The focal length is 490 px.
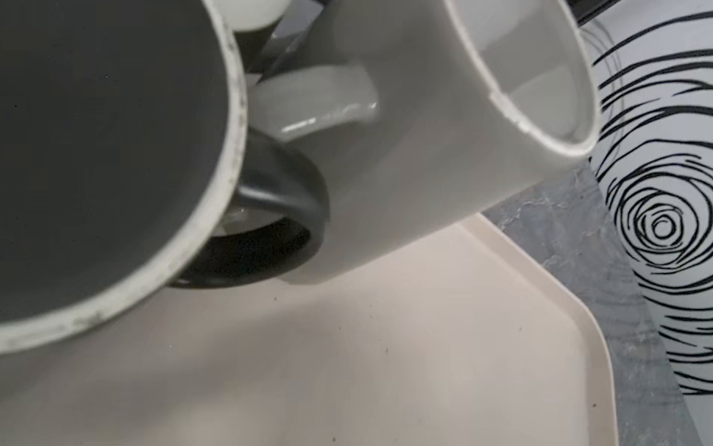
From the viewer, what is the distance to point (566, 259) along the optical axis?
0.367 metres

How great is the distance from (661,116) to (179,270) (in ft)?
1.683

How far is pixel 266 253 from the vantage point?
14.4 cm

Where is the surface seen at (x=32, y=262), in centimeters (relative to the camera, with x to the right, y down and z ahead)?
(-3.9, 0.4, 5.6)

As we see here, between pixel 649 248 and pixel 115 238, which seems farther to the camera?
pixel 649 248

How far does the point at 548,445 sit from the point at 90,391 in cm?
23.7

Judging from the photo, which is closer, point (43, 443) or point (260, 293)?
point (43, 443)

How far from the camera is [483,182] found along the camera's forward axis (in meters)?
0.133

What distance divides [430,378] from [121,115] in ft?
0.641

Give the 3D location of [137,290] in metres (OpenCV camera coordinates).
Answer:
(-0.029, 0.008, 0.064)

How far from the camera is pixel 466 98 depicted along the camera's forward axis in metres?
0.113

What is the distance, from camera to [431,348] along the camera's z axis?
0.785 feet

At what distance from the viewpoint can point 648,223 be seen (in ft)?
1.600

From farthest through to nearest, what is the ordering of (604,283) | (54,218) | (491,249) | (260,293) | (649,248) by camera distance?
(649,248) → (604,283) → (491,249) → (260,293) → (54,218)

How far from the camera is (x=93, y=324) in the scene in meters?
0.059

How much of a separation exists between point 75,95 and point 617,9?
53.8 cm

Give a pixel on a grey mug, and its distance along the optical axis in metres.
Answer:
[466,73], 0.110 metres

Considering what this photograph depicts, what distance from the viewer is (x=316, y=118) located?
11.5cm
